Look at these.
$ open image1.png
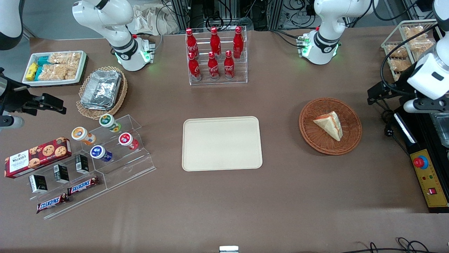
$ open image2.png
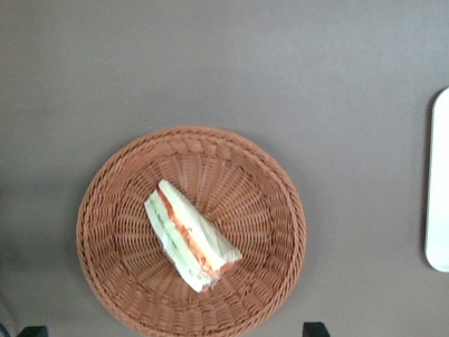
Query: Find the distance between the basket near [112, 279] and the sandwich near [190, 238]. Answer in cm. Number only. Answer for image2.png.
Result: 14.8
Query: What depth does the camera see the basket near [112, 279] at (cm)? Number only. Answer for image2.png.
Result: 57.9
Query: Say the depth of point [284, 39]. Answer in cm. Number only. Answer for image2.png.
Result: 57.2
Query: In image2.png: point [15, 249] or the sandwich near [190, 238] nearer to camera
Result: sandwich near [190, 238]
